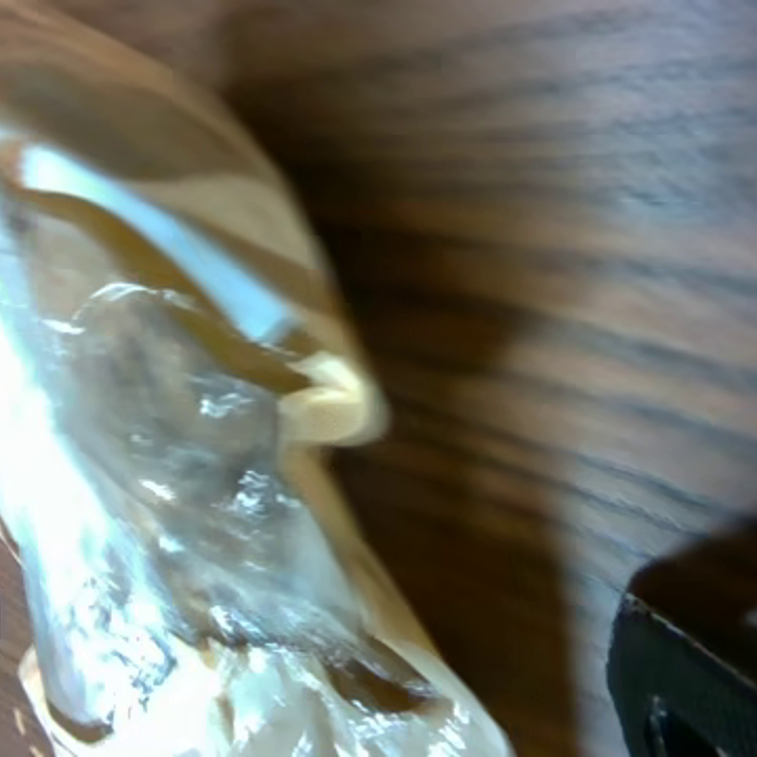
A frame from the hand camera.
**Current distance from fingertips to the crinkled packet at (160, 375)? Answer in centimetres.**
4.1 centimeters

